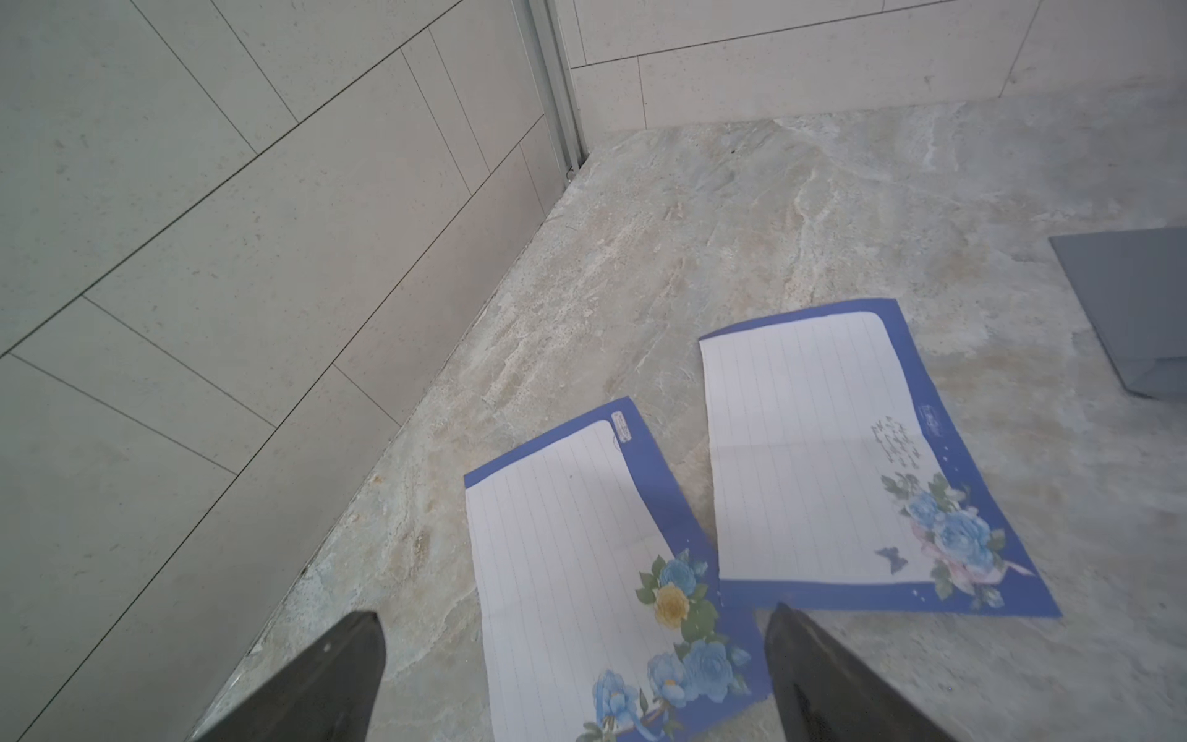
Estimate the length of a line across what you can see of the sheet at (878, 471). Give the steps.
Physical span ≈ 16.6 cm
Endpoints: (865, 300), (890, 609)
Span in pixels = √((890 − 865)² + (609 − 300)²) = 310 px
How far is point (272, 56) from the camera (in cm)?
24.5
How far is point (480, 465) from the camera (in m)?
0.275
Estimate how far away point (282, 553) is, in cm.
30.9
